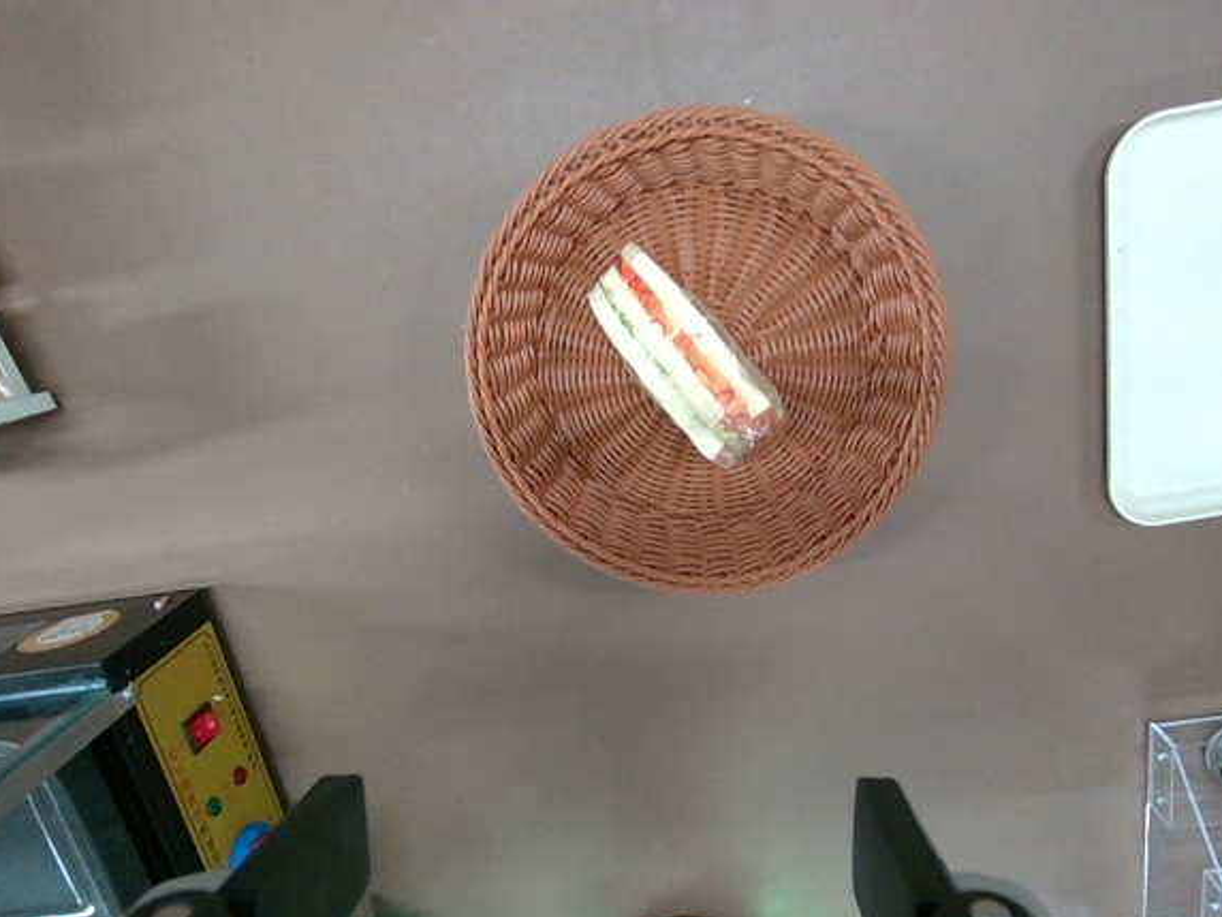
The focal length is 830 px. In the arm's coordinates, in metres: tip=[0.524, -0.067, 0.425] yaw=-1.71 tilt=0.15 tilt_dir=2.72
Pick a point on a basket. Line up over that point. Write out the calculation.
Basket: at (765, 219)
Spot straight below the gripper: (681, 412)
Error right in the image ~ 0.054 m
Error up in the image ~ 0.125 m
Image right, in the arm's axes = (cos(yaw), sin(yaw)) = (cos(-1.71), sin(-1.71)) = (-0.139, -0.990)
Image up, in the arm's axes = (-sin(yaw), cos(yaw)) = (0.990, -0.139)
Move = error right * image right + error up * image up = 0.054 * (-0.139, -0.990) + 0.125 * (0.990, -0.139) = (0.116, -0.071) m
Target = tip + move = (0.524, -0.067) + (0.116, -0.071) = (0.640, -0.138) m
Distance to move = sqrt(0.116**2 + (-0.071)**2) = 0.136 m
Lined up to begin with (within 0.02 m)? 0.136 >= 0.02, so no
